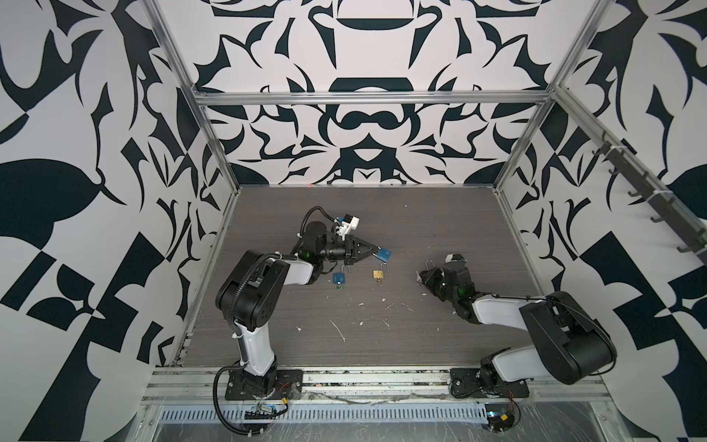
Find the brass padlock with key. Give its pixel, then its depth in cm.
(378, 276), 96.5 cm
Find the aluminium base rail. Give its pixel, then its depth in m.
(318, 384), 0.766 m
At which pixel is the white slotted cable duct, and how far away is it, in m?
(327, 413), 0.716 m
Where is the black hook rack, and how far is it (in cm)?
(696, 237), 51.2 cm
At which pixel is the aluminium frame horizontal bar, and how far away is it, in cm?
(533, 97), 96.5 cm
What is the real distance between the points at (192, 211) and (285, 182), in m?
0.416
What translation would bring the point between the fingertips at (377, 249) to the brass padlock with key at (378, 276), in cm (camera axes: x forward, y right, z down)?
12.3, 1.3, 10.8
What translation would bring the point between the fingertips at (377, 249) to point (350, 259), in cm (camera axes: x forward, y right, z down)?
-2.3, -8.1, 2.6
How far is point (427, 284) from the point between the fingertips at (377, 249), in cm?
18.5
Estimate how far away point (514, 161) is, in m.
1.161
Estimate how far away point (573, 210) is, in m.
0.861
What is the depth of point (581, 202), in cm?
83.6
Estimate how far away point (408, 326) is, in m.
0.862
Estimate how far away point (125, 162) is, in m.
0.687
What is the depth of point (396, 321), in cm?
87.0
